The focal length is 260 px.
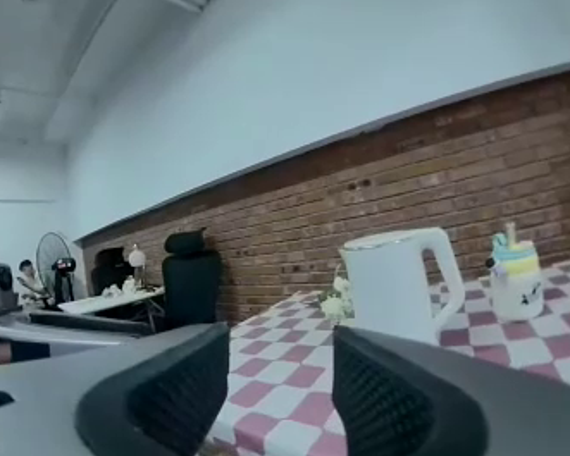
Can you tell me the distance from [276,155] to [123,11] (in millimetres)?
2053

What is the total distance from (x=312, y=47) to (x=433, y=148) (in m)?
0.723

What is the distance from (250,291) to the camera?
1559 mm

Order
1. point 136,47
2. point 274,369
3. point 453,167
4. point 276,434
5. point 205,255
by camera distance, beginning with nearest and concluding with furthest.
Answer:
point 276,434 < point 274,369 < point 453,167 < point 205,255 < point 136,47

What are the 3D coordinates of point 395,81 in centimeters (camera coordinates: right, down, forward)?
(44.3, -57.1, 89.7)

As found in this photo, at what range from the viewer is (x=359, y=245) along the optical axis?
458 millimetres

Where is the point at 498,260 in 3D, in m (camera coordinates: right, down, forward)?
(0.451, 0.076, 0.468)

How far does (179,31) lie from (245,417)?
7.629 feet

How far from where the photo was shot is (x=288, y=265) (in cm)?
139.7

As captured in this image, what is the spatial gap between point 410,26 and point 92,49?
2819 millimetres

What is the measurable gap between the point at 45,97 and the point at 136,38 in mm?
1715

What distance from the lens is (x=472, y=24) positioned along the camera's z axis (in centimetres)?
69.8

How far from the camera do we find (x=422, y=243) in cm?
41.7

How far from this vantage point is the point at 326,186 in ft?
4.076

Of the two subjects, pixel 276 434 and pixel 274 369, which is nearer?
pixel 276 434

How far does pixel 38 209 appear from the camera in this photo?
306.3cm

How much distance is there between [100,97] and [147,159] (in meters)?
1.666

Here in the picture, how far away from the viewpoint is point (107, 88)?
2393mm

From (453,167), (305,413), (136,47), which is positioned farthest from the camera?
(136,47)

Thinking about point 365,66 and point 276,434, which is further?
point 365,66

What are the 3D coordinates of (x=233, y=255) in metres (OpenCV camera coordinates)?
(-0.324, 0.176, 1.619)

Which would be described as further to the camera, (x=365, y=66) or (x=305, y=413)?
(x=365, y=66)

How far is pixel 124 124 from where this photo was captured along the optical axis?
211.8 cm
